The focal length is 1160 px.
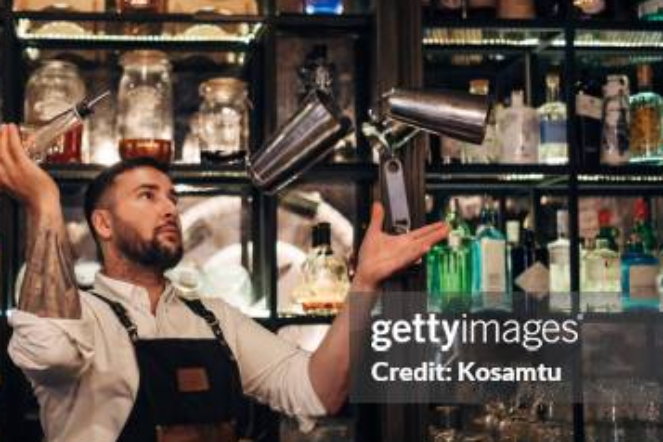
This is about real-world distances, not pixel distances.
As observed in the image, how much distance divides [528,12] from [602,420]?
47.5 inches

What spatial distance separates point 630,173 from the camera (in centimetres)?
338

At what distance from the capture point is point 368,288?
2.57 meters

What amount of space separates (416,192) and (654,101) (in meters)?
0.91

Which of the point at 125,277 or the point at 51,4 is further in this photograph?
the point at 51,4

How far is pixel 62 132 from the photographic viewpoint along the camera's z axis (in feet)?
7.83

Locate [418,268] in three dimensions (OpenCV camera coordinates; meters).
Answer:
(0.23, 0.13, 3.16)

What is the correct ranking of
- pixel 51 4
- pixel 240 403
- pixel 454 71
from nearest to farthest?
pixel 240 403, pixel 51 4, pixel 454 71

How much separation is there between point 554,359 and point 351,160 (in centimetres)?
85

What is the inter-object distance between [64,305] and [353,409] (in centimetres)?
126

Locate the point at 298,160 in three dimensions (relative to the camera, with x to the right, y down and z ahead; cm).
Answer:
(-7, -13, 258)

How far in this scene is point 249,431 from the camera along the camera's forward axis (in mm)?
3287

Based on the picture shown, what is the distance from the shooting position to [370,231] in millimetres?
2603

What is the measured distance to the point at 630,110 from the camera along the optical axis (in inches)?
140

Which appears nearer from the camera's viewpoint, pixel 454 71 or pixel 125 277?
pixel 125 277

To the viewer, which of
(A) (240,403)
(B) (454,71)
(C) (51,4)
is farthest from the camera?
(B) (454,71)

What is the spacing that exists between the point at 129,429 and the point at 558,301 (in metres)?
1.52

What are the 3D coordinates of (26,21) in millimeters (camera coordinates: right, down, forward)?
(-814, -535, 3062)

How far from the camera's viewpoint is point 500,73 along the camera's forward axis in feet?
12.4

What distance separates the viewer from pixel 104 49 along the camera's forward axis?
3234 mm

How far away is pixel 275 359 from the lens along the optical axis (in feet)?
8.90

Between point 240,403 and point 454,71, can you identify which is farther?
point 454,71

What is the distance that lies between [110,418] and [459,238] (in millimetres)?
1407
